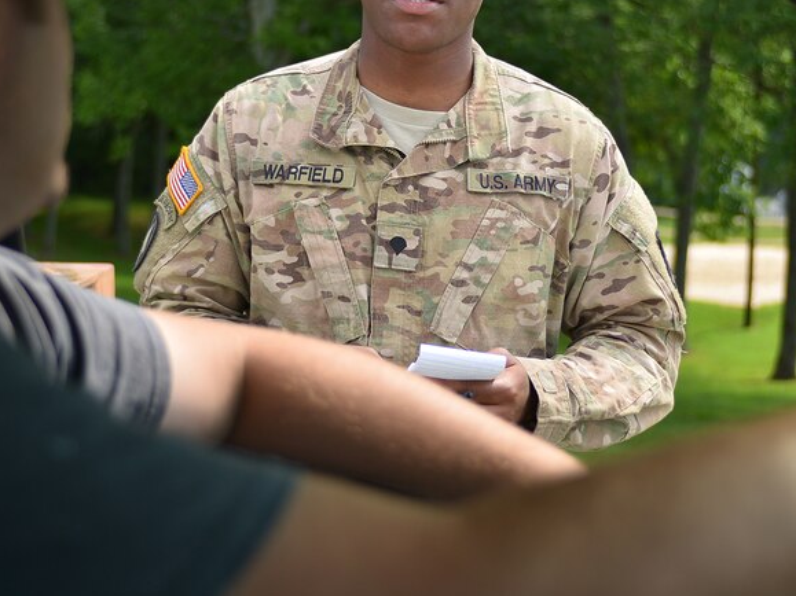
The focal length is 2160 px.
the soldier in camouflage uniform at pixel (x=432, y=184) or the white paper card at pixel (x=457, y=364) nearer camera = white paper card
